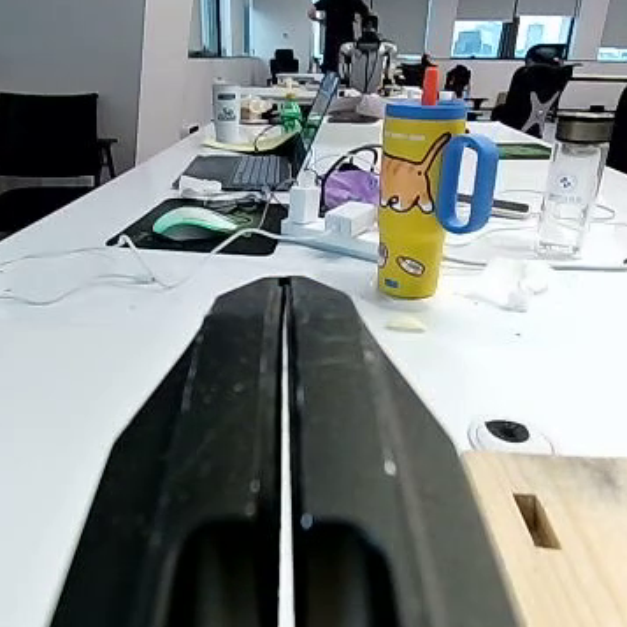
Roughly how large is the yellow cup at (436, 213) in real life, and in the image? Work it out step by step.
True size ≈ 20.7 cm
Edges: (432, 294), (443, 103)
Size in the image = √((443 − 432)² + (294 − 103)²) = 191 px
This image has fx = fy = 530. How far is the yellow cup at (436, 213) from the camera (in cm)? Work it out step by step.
Depth = focal length × true size / size in the image = 530 × 20.7 / 191 = 57.4 cm
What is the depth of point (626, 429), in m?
0.386
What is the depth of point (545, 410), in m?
0.406
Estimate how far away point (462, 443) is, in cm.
36.8
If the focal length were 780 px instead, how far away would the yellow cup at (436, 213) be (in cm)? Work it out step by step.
Depth = focal length × true size / size in the image = 780 × 20.7 / 191 = 84.5 cm
